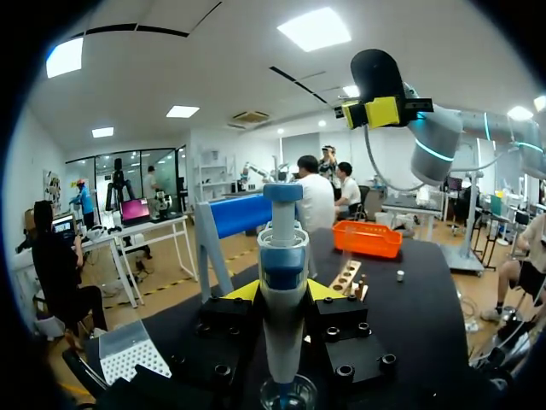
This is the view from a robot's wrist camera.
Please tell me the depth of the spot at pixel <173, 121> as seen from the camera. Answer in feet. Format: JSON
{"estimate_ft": 11.0}
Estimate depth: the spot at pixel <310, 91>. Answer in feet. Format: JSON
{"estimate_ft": 8.9}
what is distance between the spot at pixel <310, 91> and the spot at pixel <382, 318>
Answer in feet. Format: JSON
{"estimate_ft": 11.3}
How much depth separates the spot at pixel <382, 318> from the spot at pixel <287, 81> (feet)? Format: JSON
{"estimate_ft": 6.7}
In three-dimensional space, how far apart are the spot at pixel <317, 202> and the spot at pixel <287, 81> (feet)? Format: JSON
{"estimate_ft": 7.0}
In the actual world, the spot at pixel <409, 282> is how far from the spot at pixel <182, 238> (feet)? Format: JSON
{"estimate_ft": 11.7}
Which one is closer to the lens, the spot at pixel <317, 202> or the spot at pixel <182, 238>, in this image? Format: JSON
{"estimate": "spot at pixel <317, 202>"}
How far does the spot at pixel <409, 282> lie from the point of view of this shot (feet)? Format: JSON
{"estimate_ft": 1.4}
